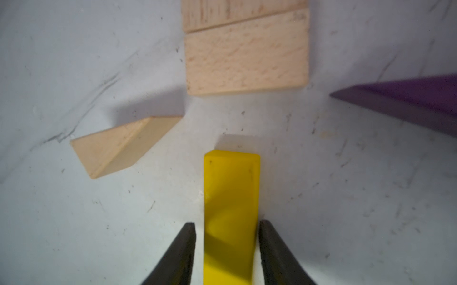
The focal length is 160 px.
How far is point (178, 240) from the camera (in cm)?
7.8
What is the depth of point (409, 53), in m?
0.069
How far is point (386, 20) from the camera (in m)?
0.070
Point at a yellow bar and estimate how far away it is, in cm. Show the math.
Pixel: (232, 169)
Edge pixels: (204, 217), (257, 217)
Apparent size = 257 - 204 = 53 px
Actual size: about 2.9 cm
Depth = focal length * actual size / apparent size = 160 * 2.9 / 53 = 8.8 cm
